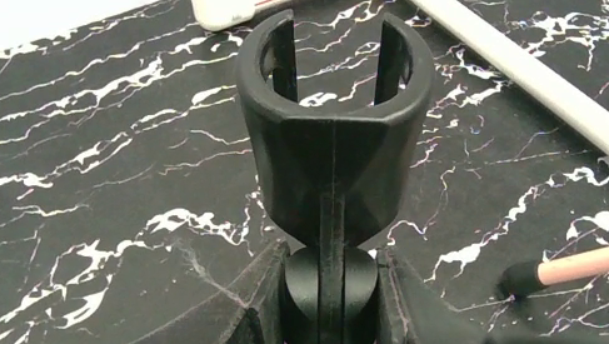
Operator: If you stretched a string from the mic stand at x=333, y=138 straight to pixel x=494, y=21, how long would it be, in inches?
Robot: ~18.9 inches.
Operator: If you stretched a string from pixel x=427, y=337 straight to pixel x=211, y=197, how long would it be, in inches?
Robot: ~12.2 inches.
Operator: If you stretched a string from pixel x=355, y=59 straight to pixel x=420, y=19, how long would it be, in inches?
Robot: ~3.6 inches.
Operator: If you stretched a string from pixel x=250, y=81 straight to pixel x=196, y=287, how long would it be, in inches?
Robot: ~9.8 inches.
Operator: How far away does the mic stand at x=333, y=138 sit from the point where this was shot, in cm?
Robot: ~9.8 centimeters.
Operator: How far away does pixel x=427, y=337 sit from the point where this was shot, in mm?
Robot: ~80 millimeters.
